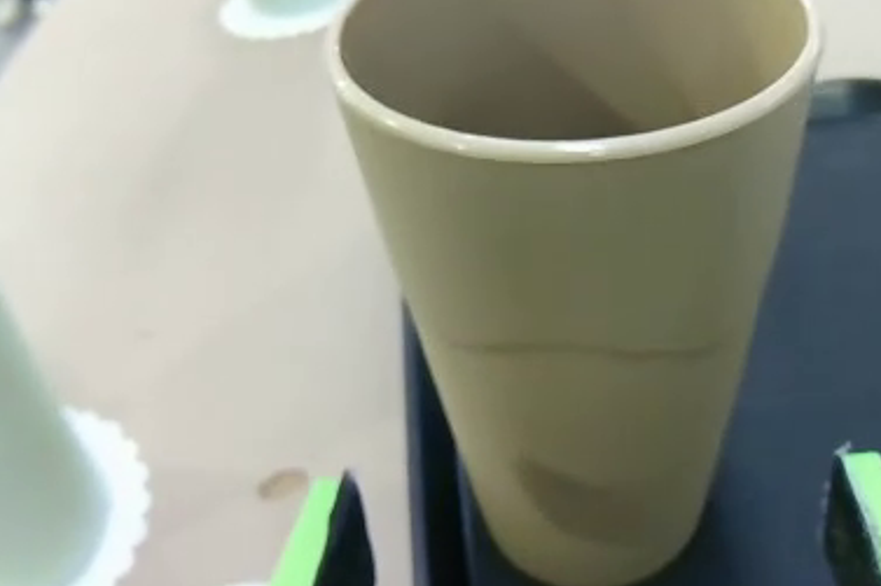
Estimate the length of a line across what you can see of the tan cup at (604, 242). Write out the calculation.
Physical size: about 7.2 cm
Endpoints: (409, 308), (792, 179)
Size in the image = sqrt((792 - 409)^2 + (308 - 179)^2) = 404 px
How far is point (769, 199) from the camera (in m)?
0.13
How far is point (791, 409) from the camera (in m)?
0.26
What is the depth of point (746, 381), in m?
0.27
